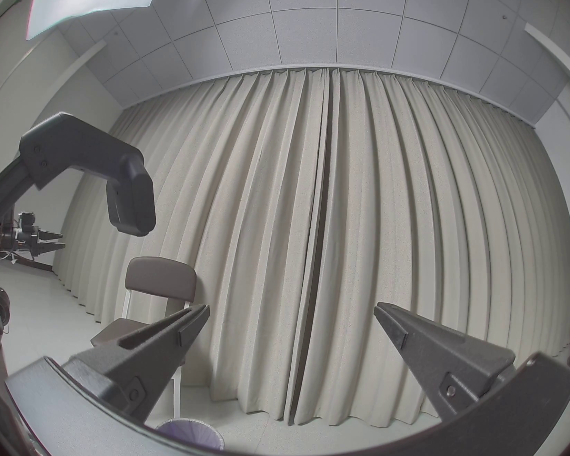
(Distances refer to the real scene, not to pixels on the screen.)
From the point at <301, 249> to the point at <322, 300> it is 28.1 cm.
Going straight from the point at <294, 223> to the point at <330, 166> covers 42.4 cm.
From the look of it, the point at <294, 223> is 100.5 cm from the camera.
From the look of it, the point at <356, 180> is 102.6 cm from the camera.
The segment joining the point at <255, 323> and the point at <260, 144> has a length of 114.5 cm.
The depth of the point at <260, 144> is 119.5 cm.
